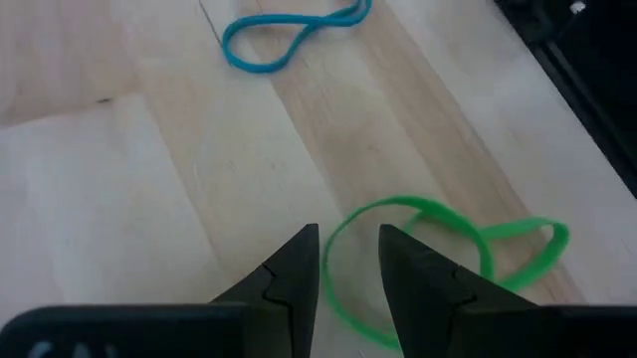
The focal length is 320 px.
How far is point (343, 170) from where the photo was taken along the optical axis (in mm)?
126

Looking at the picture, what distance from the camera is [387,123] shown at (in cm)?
13.7

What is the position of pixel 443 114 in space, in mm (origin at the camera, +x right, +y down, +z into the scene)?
(55, -30, 145)

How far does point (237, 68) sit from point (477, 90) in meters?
0.112

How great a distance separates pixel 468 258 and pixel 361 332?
5.2 cm

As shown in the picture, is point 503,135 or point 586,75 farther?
point 586,75

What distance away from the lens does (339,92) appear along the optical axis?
13.6 centimetres

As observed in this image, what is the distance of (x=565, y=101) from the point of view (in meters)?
0.167

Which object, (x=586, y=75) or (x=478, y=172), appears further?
(x=586, y=75)

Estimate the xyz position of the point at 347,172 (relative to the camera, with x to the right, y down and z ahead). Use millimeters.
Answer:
(10, -4, 126)

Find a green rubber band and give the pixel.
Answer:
(437, 248)

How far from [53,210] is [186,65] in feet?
0.220

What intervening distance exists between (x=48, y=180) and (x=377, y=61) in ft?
0.434

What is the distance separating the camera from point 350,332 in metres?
0.108

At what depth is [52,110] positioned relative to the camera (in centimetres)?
10.7

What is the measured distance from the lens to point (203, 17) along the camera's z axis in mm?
132

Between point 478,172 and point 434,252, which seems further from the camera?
point 478,172

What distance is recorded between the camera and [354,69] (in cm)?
14.1
